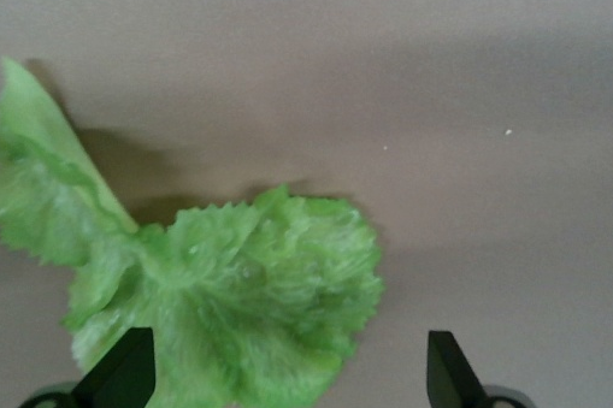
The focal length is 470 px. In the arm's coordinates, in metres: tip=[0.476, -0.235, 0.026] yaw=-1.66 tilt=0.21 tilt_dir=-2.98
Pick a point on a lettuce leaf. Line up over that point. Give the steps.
Lettuce leaf: at (254, 293)
Going straight down, the gripper lands at: (294, 306)
Offset right in the picture ≈ -0.016 m
Offset up in the picture ≈ 0.007 m
Picture right, in the arm's axes = (cos(yaw), sin(yaw)) = (cos(-1.66), sin(-1.66)) = (-0.089, -0.996)
Picture up, in the arm's axes = (-sin(yaw), cos(yaw)) = (0.996, -0.089)
Move = offset right * picture right + offset up * picture up = -0.016 * (-0.089, -0.996) + 0.007 * (0.996, -0.089) = (0.008, 0.015) m
Goal = tip + move = (0.476, -0.235) + (0.008, 0.015) = (0.484, -0.220) m
Distance to move = sqrt(0.008^2 + 0.015^2) = 0.017 m
Already lined up (within 0.02 m)? 0.017 < 0.02, so yes
